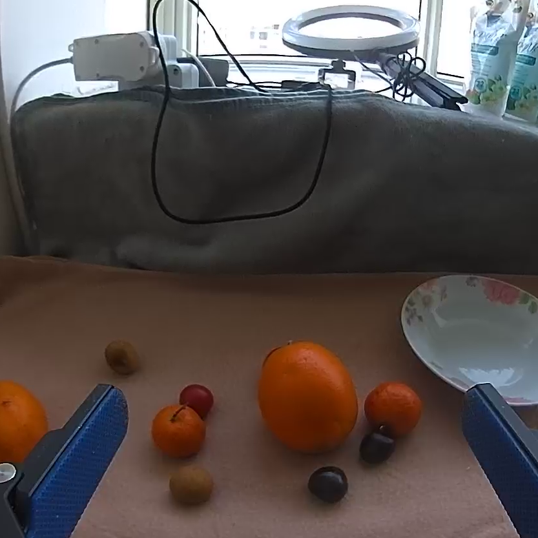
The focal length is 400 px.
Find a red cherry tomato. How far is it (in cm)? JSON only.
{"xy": [197, 397], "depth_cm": 27.4}
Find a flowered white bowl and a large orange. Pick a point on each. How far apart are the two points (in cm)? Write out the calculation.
Flowered white bowl: pixel (476, 331), depth ≈ 36.2 cm
Large orange: pixel (308, 394), depth ≈ 23.8 cm
Gap across the image ≈ 17.3 cm
Depth gap = 36.2 - 23.8 = 12.4 cm
Straight-line distance = √(gap across the image² + depth gap²) = √(17.3² + 12.4²) = 21.3 cm
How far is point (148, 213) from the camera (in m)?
0.386
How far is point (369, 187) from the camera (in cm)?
35.8
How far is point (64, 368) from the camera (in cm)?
29.9
